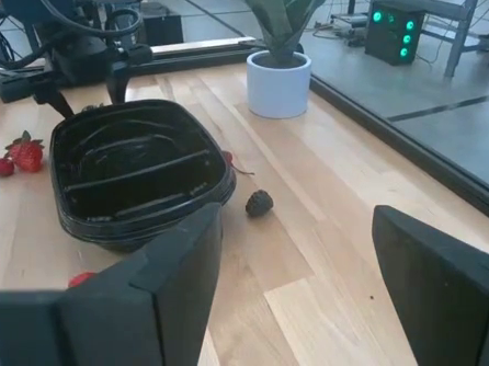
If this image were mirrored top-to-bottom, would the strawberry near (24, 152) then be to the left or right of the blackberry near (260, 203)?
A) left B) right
A) left
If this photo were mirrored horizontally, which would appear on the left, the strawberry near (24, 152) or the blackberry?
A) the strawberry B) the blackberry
B) the blackberry
